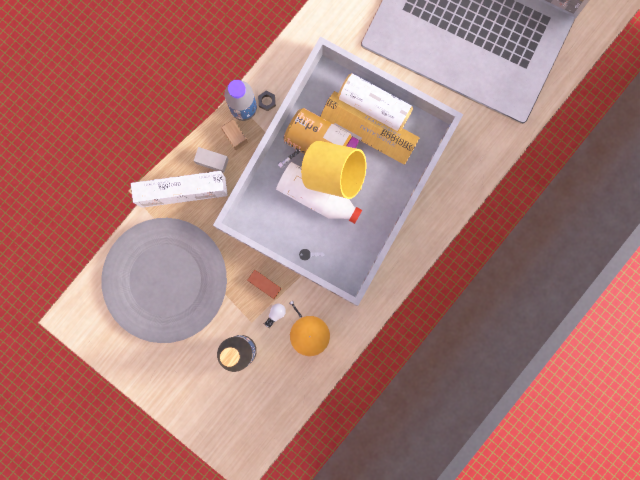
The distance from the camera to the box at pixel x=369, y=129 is 170 cm.
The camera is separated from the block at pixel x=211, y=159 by 171 cm.
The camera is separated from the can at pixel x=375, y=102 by 166 cm.
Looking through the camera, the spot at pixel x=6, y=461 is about 246 cm away.
